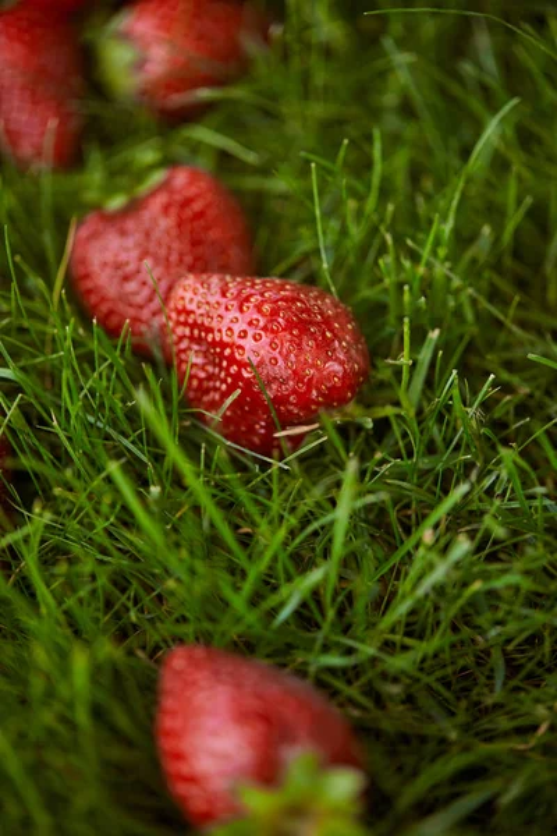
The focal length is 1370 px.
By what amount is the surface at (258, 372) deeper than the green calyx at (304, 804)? 0.065 m
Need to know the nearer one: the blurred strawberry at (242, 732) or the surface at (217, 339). the blurred strawberry at (242, 732)
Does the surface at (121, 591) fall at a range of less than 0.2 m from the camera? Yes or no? no
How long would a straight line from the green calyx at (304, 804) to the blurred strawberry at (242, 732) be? 0.016 m
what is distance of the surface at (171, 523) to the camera 0.280 m
